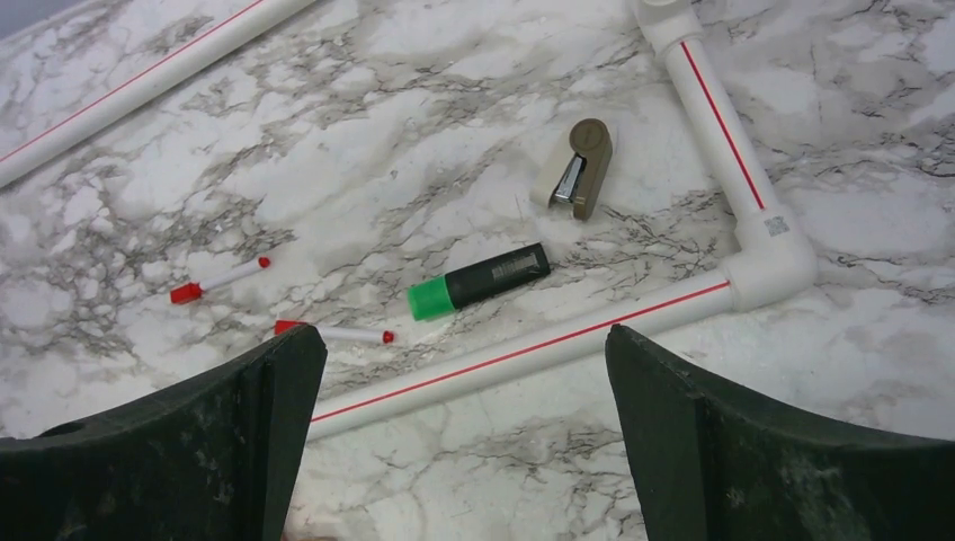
(1) Quick check: the green-capped black marker wider than 6 centimetres?
Options: Yes | No
Solution: No
